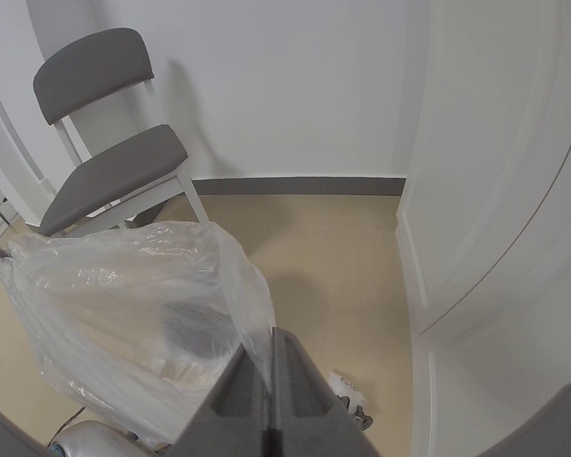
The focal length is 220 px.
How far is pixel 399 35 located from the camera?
45.9 centimetres

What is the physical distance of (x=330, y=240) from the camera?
2.520ft

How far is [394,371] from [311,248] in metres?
0.447

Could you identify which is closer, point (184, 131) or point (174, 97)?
point (174, 97)

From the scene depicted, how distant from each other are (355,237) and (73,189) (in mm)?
872

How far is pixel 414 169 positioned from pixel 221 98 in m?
0.671

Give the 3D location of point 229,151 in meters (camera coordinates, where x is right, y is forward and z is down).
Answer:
(-0.230, 0.853, -0.317)

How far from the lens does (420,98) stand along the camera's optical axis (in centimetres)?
58.3

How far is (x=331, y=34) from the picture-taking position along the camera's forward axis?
0.495m

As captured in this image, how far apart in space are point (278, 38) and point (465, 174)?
61.8 cm

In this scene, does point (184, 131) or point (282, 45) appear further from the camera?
point (184, 131)

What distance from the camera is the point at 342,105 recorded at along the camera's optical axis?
65.8 centimetres

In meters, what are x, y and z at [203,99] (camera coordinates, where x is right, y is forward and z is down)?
(-0.297, 0.693, -0.477)

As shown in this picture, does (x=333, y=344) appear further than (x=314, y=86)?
No

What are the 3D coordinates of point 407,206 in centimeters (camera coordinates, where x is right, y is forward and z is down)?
(35.3, 59.0, -6.0)

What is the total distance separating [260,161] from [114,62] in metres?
0.637

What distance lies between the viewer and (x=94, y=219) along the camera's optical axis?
36.4 centimetres

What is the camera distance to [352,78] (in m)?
0.587

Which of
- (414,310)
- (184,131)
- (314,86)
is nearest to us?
(414,310)

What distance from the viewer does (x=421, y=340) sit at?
0.416 meters

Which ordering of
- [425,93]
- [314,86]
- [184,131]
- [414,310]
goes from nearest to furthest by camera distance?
[425,93] → [414,310] → [314,86] → [184,131]

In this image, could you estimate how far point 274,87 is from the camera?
64.2 centimetres

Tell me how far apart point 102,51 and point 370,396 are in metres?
1.184
